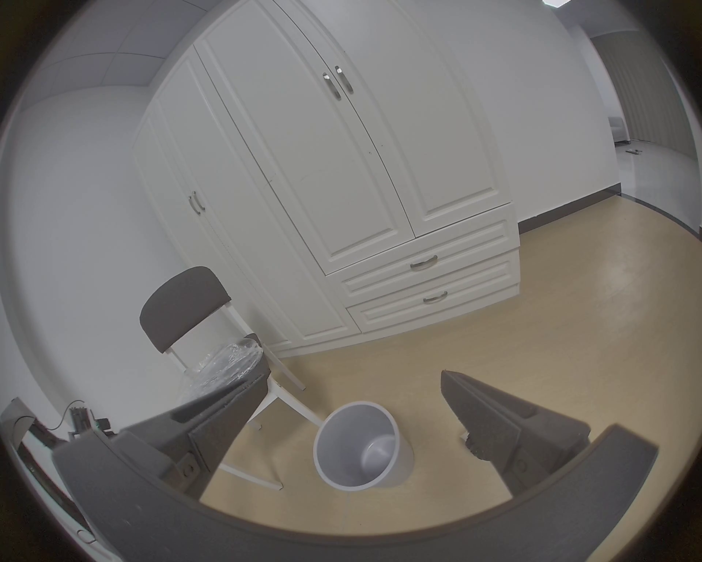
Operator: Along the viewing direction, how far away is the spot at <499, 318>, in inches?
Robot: The depth is 26.9 inches.
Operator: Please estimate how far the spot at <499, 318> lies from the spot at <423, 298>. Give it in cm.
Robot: Around 35.0 centimeters.
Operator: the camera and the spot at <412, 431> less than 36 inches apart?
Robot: yes
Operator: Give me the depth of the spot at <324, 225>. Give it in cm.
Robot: 69.8 centimeters.
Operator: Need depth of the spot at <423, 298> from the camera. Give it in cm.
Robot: I'd estimate 78.9 centimeters.
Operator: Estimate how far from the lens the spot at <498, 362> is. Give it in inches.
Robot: Looks like 21.4 inches.
